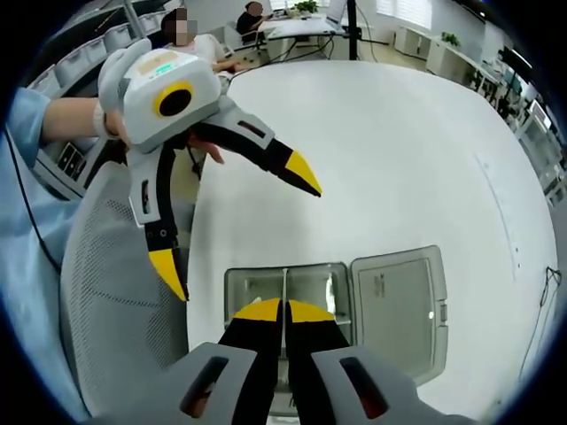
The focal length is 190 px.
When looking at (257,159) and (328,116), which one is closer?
(257,159)

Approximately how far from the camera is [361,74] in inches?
15.10

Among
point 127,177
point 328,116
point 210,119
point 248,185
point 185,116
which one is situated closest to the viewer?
point 185,116

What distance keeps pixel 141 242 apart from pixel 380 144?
387 millimetres

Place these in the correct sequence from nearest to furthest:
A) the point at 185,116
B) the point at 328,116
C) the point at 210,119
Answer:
the point at 185,116 < the point at 210,119 < the point at 328,116

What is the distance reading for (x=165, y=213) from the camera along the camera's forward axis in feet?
0.40

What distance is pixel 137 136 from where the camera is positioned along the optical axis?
87 mm

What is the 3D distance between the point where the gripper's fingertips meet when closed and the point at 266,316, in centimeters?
4.4

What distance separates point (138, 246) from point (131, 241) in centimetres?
1.3

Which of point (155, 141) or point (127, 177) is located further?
point (127, 177)

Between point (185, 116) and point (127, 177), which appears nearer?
point (185, 116)

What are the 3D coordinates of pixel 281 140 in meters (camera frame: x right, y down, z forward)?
(-0.005, -0.128, 0.296)

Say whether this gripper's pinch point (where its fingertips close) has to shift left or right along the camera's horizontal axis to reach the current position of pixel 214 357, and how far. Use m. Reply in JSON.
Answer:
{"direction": "left", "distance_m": 0.028}

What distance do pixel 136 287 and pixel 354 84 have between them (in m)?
0.59

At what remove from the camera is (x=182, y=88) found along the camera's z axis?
0.08 m

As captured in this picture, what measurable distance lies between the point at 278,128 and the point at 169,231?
0.869 feet

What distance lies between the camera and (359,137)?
0.28 metres

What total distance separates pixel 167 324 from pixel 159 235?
7.24 inches

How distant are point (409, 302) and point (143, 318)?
1.090ft

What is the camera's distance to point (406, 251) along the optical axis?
0.16 metres

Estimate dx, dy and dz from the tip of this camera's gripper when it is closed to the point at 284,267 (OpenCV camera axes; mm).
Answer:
(-3, -16, 39)

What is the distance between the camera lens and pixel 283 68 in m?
0.45

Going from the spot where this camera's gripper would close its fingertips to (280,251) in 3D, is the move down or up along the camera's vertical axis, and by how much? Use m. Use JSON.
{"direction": "up", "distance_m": 0.022}

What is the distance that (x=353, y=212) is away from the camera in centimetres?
22.5

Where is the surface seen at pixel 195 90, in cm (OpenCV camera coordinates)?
(-5.5, -7.9, 8.8)

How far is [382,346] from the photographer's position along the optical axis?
0.13 m

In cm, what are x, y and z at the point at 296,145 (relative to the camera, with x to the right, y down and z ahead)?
(2.0, -11.4, 28.6)
